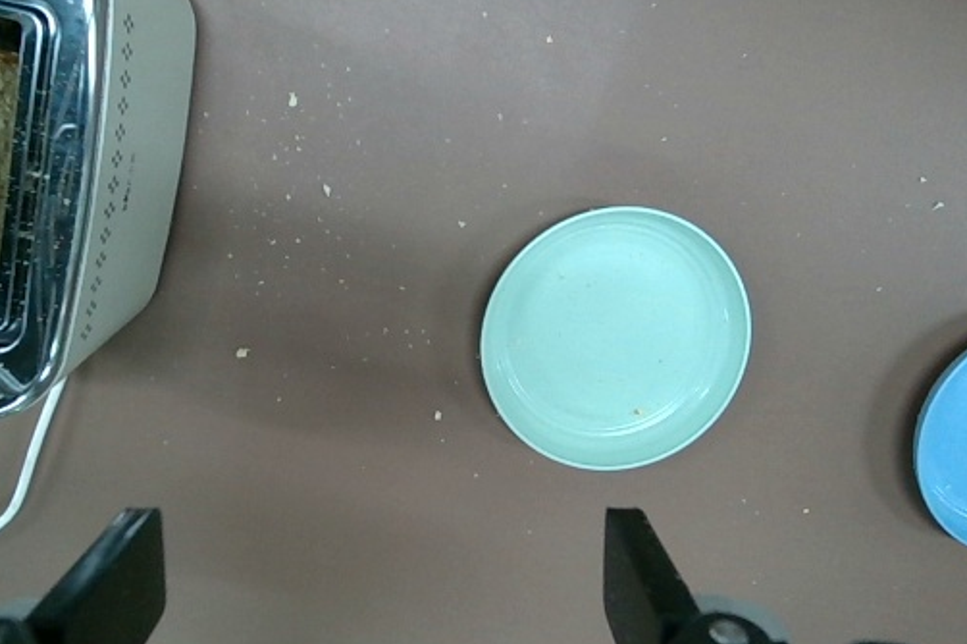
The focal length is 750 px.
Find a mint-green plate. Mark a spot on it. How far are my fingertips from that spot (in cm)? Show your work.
Where the fingertips would meet: at (386, 520), depth ≈ 16.4 cm
Mint-green plate: at (617, 321), depth ≈ 55.4 cm
Ahead = object depth − fingertip depth = 55.4 − 16.4 = 39.0 cm
Right of the fingertips ≈ 14.7 cm
Down from the fingertips ≈ -0.1 cm
Total distance = √(ahead² + right² + down²) = √(39.0² + 14.7² + (-0.1)²) = 41.7 cm
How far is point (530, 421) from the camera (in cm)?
55.8
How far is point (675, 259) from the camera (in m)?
0.544
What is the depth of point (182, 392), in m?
0.547
